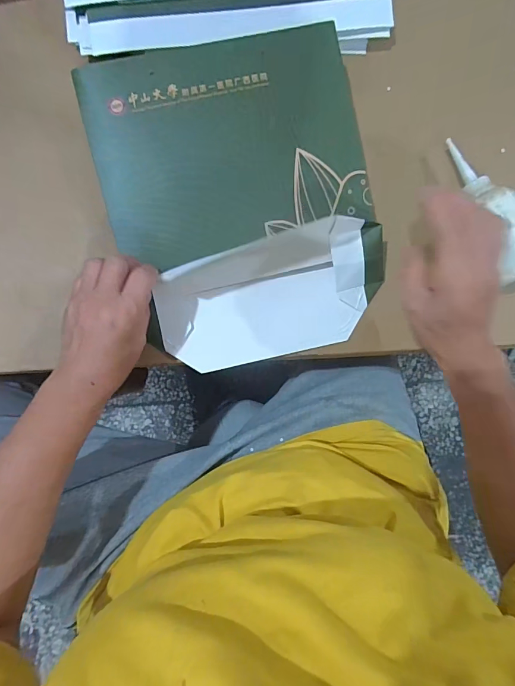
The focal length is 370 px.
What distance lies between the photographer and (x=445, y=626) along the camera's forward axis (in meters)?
0.178

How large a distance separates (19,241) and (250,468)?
33.9 centimetres

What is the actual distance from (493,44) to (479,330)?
40.2 centimetres

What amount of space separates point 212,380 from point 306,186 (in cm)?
72.6

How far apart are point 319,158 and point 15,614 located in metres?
0.479

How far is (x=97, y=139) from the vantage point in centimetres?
36.5

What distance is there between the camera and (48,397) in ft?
1.023

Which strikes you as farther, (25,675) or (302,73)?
(302,73)

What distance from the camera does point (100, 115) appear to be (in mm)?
361

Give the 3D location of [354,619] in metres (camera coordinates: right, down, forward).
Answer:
(0.047, 0.135, 0.182)

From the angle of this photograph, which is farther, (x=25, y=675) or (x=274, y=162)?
(x=274, y=162)

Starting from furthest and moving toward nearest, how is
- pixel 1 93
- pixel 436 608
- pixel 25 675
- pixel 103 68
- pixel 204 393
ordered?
pixel 204 393
pixel 1 93
pixel 103 68
pixel 25 675
pixel 436 608

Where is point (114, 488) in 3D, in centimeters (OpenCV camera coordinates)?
(-15.2, 15.5, 39.6)

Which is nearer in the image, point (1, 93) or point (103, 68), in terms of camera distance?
point (103, 68)

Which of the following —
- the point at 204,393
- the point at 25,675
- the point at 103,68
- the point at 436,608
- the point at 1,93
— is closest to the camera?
the point at 436,608

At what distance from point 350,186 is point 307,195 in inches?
1.78

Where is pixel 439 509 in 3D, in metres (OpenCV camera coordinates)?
(0.200, 0.182, 0.409)

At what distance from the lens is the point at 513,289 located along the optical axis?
0.416 meters

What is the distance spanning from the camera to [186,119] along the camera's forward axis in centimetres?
37.2

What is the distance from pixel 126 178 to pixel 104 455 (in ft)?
0.982

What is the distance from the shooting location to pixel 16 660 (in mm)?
243

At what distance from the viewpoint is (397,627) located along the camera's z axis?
0.579 ft

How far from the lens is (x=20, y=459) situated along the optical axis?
28.9 cm
